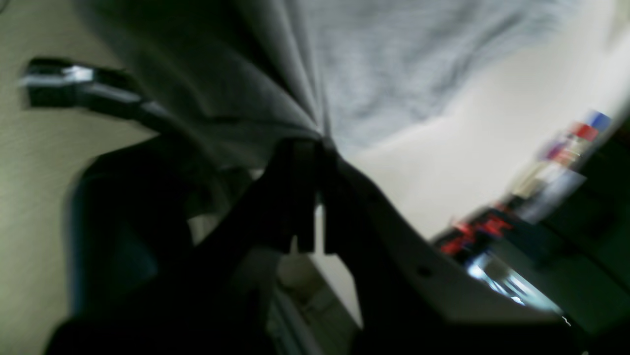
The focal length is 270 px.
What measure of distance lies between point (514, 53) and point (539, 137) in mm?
340

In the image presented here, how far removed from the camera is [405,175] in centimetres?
33.1

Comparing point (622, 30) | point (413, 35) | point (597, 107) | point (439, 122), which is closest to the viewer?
point (413, 35)

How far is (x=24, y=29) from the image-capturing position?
592mm

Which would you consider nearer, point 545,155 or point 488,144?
point 488,144

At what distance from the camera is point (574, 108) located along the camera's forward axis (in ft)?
1.708

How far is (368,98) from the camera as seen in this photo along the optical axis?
0.191 meters

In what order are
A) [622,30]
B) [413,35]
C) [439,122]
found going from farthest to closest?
[622,30] → [439,122] → [413,35]

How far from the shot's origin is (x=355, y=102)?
0.186 meters

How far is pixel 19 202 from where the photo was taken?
0.780m

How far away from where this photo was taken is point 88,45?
2.187ft

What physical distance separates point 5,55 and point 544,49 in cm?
102.3

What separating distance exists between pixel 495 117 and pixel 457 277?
38.2 cm

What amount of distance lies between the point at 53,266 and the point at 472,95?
134.5cm

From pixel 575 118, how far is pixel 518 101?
351 mm

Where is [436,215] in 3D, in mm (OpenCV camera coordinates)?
(220, 68, 491)

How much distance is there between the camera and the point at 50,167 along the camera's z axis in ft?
2.554

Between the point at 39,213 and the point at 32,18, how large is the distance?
572 millimetres

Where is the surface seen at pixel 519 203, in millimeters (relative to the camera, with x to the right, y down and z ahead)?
(547, 68, 718)

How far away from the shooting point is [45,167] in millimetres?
769

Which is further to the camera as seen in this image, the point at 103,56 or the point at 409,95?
the point at 103,56

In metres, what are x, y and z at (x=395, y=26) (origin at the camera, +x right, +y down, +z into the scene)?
(0.050, -0.094, 0.167)

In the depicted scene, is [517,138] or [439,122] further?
[517,138]
